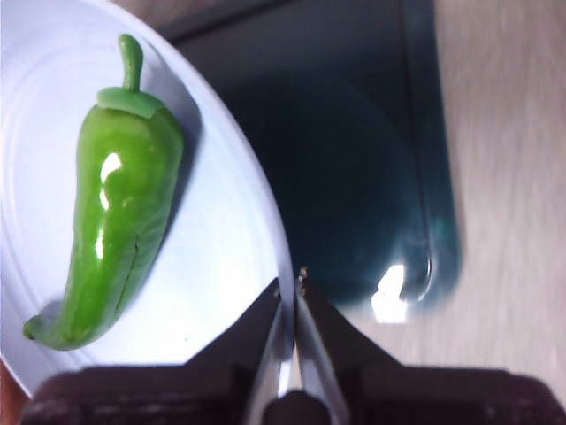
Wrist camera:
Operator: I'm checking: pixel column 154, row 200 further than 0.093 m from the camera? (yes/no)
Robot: Yes
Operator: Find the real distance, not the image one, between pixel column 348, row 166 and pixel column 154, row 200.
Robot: 0.092 m
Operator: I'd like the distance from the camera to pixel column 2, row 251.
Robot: 0.199 m
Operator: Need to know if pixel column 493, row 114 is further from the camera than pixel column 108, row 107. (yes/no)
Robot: Yes
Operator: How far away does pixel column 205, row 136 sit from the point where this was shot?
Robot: 0.142 m
